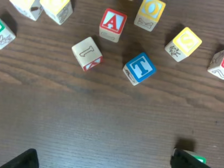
**The cube at (112, 24): how far in front of the fingers, along the direction the hand points (centimeters)?**
17.7 cm.

**distance left right from fingers to the cube at (112, 24) (centimeters)?**
1.3 cm to the right.

